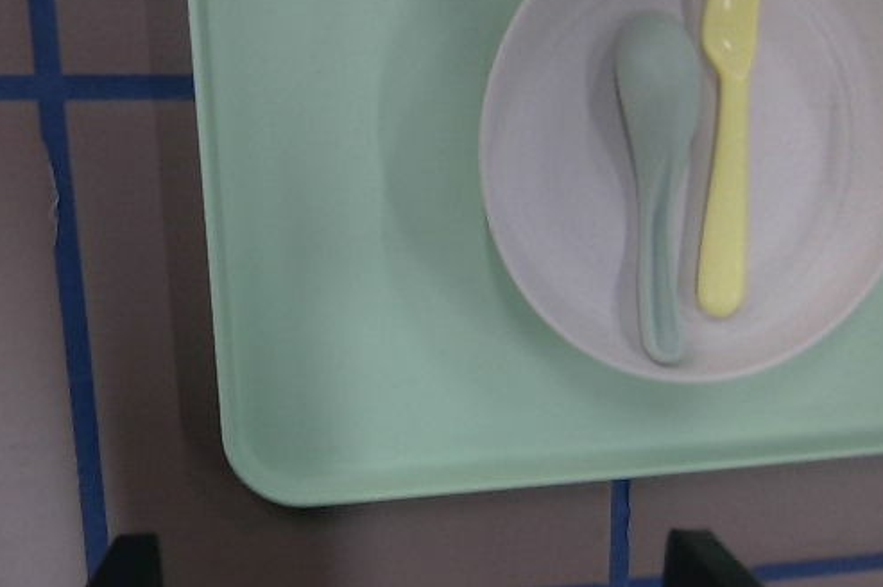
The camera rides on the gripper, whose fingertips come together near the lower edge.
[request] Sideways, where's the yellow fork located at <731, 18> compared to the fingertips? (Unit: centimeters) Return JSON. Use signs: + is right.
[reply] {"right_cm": 14}
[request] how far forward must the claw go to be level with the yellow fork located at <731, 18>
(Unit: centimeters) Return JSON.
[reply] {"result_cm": 23}
